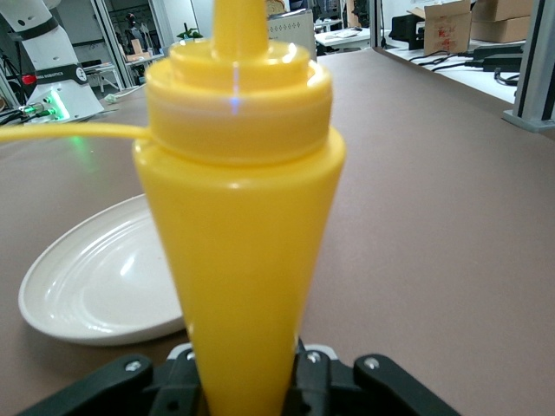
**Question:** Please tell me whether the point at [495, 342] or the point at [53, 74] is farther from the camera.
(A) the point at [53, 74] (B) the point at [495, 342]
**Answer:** A

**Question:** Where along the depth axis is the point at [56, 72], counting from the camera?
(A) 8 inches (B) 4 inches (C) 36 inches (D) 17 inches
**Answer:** C

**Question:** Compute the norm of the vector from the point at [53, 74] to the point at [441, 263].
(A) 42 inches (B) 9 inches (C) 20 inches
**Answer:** A

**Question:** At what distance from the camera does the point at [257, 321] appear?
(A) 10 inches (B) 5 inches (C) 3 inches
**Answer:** C

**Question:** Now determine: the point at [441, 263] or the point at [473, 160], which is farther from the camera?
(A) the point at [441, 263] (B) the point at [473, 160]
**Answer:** B

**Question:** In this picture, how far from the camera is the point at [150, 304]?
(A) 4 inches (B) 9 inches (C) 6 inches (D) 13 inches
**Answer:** B

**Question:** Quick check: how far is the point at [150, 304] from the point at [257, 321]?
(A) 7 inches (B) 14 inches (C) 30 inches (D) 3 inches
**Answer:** A

